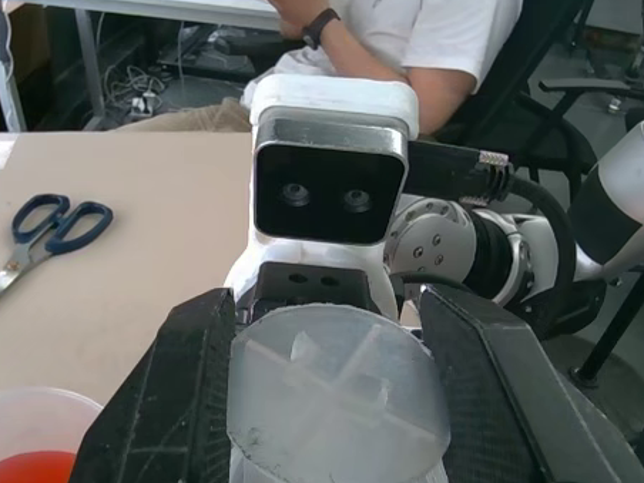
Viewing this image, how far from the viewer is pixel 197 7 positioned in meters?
1.383

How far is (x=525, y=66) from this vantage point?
3.547ft

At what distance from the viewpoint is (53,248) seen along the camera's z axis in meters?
0.456

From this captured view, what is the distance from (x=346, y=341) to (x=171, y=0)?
1.459 metres

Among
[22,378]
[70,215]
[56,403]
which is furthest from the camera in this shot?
[70,215]

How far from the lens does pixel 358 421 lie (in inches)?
3.67

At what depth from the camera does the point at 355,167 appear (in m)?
0.151

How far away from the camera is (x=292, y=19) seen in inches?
40.15

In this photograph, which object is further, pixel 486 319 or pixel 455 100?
pixel 455 100

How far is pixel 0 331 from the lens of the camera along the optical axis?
382 mm

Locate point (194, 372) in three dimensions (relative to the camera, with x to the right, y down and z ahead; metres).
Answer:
(-0.016, 0.017, 0.071)

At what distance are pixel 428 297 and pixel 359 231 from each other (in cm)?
6.7

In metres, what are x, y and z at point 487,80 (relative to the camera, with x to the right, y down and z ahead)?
(0.317, -0.309, 1.124)

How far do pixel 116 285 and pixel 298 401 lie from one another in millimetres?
377

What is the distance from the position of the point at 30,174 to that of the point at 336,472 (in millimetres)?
558

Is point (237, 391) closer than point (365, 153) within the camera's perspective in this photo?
Yes

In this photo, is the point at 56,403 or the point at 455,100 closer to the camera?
the point at 56,403

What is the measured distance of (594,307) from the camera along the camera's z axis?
1.169 feet

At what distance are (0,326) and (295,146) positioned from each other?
1.121 ft

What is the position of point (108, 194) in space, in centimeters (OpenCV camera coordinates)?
(-20.8, -4.6, 53.8)

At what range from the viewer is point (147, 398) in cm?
6.6

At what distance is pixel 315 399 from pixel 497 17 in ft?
3.428

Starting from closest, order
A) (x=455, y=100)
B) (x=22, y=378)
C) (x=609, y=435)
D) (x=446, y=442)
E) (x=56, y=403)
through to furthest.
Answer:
(x=609, y=435) < (x=446, y=442) < (x=56, y=403) < (x=22, y=378) < (x=455, y=100)
